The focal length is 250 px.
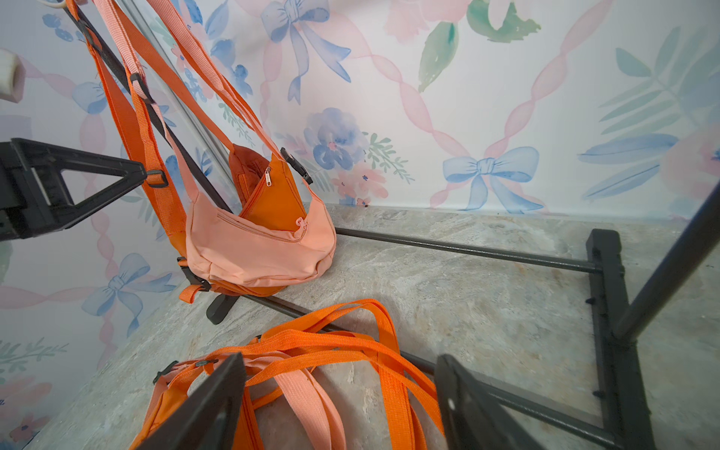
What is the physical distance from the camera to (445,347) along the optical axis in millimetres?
332

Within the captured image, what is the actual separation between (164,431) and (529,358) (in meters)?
0.364

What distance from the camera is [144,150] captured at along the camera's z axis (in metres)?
0.324

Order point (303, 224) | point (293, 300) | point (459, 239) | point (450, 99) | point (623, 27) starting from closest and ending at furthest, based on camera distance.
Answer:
1. point (623, 27)
2. point (450, 99)
3. point (459, 239)
4. point (293, 300)
5. point (303, 224)

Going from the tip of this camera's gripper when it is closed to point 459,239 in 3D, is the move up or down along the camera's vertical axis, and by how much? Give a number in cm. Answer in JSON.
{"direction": "up", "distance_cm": 2.7}

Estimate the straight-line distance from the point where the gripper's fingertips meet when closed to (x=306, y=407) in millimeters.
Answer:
276

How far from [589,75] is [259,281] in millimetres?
494

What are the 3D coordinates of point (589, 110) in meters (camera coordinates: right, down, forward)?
(0.325, -0.142, 0.333)

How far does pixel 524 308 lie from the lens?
334mm

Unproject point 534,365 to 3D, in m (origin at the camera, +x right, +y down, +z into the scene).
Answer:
(0.219, 0.150, 0.288)

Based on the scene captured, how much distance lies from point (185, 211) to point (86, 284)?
0.389 metres

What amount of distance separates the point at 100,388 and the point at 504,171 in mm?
827

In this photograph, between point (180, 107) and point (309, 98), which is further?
point (180, 107)

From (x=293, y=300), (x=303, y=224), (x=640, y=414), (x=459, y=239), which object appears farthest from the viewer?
(x=303, y=224)

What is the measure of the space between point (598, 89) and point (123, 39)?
21.69 inches

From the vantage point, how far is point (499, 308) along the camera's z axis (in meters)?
0.344

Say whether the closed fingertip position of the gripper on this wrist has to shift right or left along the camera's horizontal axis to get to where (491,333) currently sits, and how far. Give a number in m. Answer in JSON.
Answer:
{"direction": "right", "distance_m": 0.190}

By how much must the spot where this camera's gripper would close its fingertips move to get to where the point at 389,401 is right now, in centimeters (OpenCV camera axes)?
(5.0, 13.3, 18.6)

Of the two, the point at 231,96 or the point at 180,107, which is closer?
the point at 231,96

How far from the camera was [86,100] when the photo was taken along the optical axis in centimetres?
51.9

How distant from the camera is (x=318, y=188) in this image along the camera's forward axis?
669mm

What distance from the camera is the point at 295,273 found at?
38.7cm

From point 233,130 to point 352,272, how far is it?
48.4 cm

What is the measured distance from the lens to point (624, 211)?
382 millimetres

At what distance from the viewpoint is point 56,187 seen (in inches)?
7.89

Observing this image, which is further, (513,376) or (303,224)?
(303,224)

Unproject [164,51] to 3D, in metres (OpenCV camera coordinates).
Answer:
(-0.427, -0.387, 0.599)
